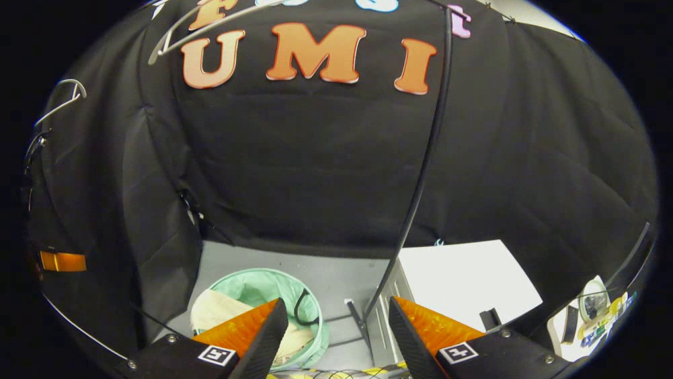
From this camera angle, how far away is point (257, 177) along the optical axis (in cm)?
109.1

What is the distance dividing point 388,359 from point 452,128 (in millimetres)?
1254

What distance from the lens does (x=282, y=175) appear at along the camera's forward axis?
3.564ft

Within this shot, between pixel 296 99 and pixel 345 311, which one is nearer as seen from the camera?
pixel 296 99

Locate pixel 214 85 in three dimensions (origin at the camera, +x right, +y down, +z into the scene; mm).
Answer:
(-557, -563, 761)

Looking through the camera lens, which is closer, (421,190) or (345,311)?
(421,190)

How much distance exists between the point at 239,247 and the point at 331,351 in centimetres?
103.4

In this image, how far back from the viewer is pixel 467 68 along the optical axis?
2.549ft

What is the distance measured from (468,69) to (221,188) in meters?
1.564

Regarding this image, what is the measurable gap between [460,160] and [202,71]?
1.433m

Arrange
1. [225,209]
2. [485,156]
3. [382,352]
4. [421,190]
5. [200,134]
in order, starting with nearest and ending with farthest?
[421,190]
[382,352]
[200,134]
[485,156]
[225,209]

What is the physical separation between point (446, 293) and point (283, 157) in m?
0.951

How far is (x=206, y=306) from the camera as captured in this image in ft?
1.732

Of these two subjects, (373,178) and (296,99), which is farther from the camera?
(373,178)

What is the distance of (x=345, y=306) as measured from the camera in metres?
1.105

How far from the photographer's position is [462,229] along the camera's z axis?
4.443 feet

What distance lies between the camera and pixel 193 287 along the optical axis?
1.012 meters

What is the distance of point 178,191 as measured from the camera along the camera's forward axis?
41.69 inches

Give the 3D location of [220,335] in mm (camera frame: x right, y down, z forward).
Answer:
(-61, 85, 74)

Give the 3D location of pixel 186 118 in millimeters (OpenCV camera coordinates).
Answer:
(-779, -447, 865)

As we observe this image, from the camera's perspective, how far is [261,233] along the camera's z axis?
1335 mm

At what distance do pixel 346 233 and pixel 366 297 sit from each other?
1.611 ft

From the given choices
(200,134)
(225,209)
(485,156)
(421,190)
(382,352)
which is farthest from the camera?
(225,209)
